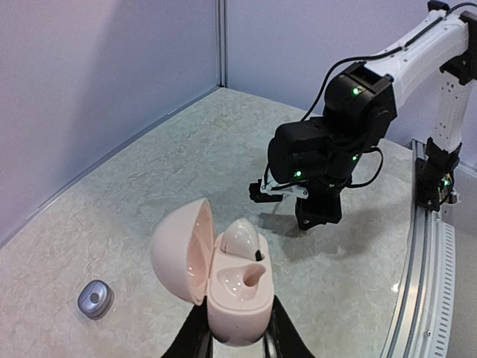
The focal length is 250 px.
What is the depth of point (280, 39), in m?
0.748
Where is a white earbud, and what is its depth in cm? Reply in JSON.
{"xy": [241, 242], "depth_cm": 8.6}
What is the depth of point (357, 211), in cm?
48.1
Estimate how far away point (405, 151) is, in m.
0.642
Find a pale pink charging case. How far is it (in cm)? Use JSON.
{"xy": [191, 265], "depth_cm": 7.1}
